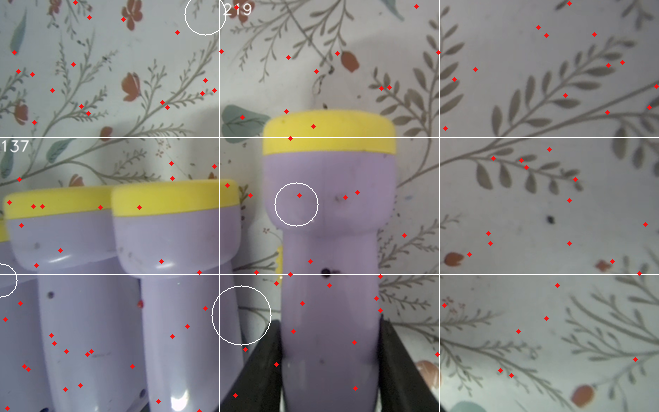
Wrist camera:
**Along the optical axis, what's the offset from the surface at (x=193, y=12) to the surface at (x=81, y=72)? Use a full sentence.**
How much farther the surface at (x=81, y=72) is than the surface at (x=193, y=12) from the camera: 2.5cm.

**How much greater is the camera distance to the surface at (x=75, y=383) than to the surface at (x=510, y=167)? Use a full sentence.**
From the camera, the surface at (x=75, y=383) is more distant than the surface at (x=510, y=167) by 2.1cm.

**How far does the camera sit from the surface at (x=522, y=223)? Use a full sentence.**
The surface at (x=522, y=223) is at a depth of 9.0cm.

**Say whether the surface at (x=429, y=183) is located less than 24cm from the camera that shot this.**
yes

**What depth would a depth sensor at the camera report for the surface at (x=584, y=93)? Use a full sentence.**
The surface at (x=584, y=93) appears at a camera distance of 8.3cm.

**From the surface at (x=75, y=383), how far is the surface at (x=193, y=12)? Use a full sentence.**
The direct distance between the surface at (x=75, y=383) and the surface at (x=193, y=12) works out to 17.9cm.

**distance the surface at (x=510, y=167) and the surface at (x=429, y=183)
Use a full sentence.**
The distance of the surface at (x=510, y=167) from the surface at (x=429, y=183) is about 2.9cm.

